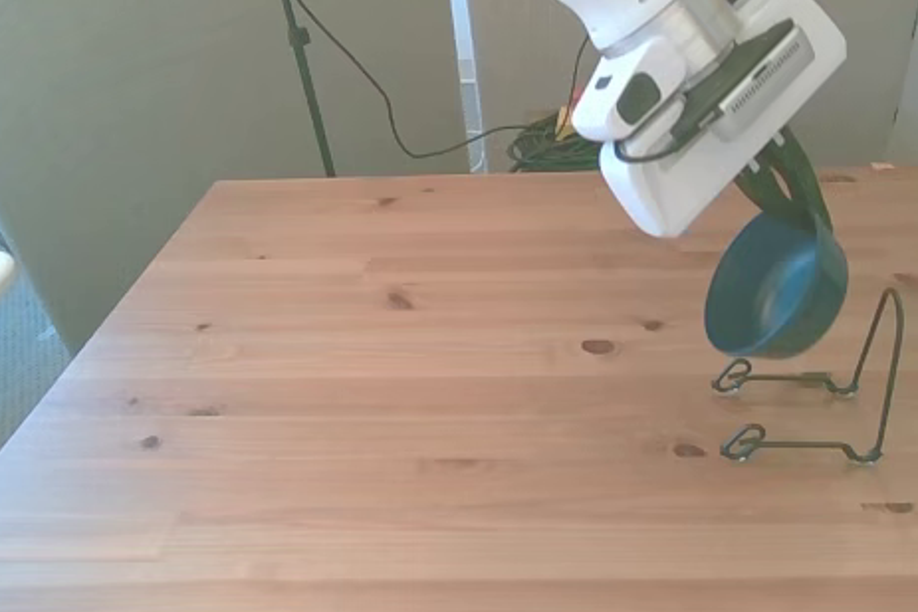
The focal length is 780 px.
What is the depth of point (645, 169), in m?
0.510
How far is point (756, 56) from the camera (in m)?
0.533
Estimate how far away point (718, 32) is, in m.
0.490
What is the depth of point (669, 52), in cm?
48.4
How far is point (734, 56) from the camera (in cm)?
51.4
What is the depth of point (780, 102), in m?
0.540
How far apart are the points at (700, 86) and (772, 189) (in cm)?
9.8
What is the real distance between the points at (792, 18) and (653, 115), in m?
0.131
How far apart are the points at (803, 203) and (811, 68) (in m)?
0.096
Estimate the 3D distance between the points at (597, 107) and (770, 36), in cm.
13.3
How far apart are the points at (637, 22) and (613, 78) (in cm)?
4.3
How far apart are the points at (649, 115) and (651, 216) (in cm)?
6.7
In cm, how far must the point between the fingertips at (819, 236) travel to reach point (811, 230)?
2.0
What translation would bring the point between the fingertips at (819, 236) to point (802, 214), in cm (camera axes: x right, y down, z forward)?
-2.0, -1.6, -2.1
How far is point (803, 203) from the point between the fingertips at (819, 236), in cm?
3.6
